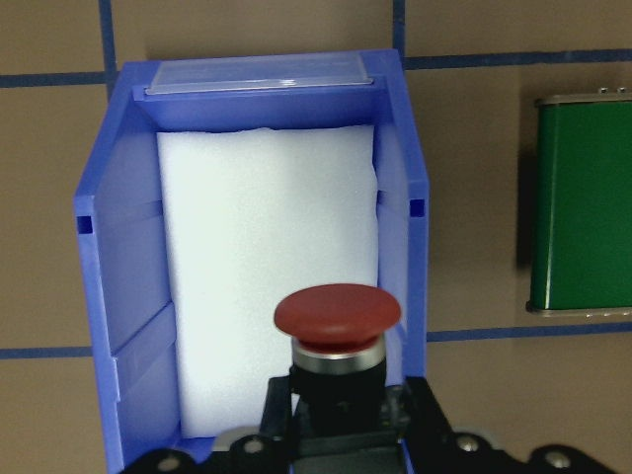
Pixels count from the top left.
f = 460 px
Prompt: Verify: width of the red button > 92 millimetres?
Response: No.

Prompt: The red button — depth? [millimetres]
Response: Relative to the camera, the red button sits at a depth of 138 millimetres.

